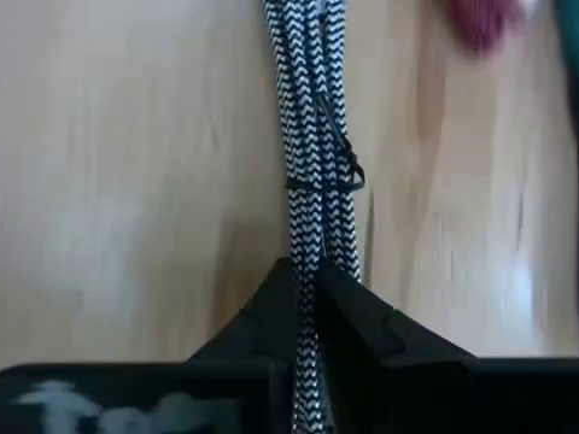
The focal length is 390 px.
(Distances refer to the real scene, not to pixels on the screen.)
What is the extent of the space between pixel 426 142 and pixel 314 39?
48mm

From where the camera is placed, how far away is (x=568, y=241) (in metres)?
0.141

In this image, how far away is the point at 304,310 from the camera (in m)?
0.103

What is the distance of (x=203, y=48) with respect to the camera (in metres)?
0.111

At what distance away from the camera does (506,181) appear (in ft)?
0.445

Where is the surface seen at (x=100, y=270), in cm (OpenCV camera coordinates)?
(-4.9, 1.4, 10.0)

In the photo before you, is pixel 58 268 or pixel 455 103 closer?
pixel 58 268

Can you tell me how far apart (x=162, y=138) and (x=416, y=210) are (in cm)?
8.0

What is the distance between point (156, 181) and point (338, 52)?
0.066 m

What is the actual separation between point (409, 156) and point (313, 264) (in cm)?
4.9

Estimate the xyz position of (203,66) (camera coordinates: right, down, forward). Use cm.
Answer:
(-2.4, -4.2, 11.0)

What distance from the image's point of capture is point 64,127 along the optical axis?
99 millimetres

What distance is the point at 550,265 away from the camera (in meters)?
0.139

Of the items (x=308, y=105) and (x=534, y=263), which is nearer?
(x=308, y=105)

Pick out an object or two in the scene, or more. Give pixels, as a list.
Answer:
- black-and-white cable [311, 181]

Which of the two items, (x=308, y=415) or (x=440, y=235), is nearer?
(x=308, y=415)

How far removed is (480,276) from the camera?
0.428 feet

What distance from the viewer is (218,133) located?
110 millimetres
